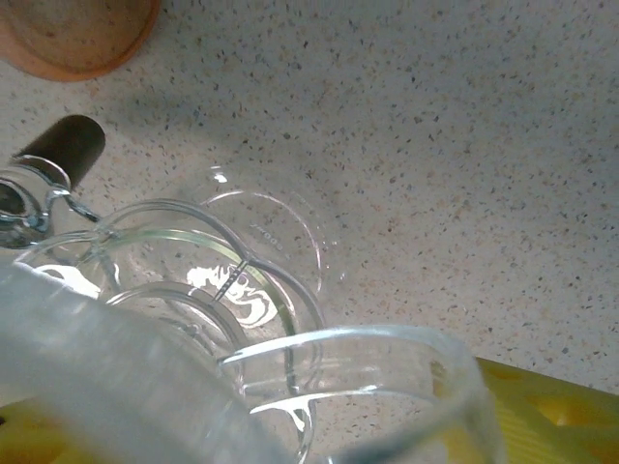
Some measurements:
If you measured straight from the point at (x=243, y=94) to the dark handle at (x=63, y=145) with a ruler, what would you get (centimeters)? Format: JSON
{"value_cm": 9.4}

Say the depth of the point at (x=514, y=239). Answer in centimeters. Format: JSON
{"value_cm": 21.2}

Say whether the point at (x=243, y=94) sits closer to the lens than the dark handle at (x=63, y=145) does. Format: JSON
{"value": false}

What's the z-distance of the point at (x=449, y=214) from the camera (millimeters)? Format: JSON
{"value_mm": 211}

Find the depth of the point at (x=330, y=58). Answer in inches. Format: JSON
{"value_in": 7.9}

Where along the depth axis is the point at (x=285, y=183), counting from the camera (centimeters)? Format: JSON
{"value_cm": 21.1}

